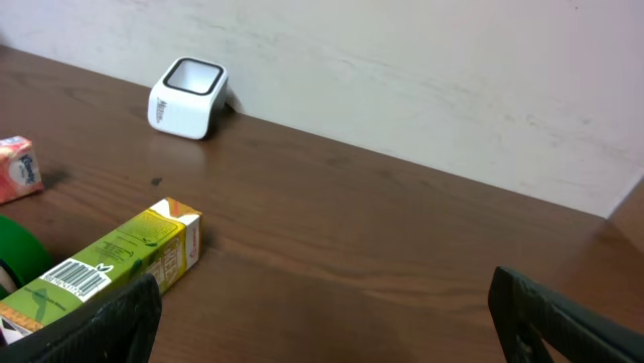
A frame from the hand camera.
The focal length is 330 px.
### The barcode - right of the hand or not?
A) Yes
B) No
B

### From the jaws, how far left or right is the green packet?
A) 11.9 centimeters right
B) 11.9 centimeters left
B

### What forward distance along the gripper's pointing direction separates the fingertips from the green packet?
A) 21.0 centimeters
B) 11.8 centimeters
B

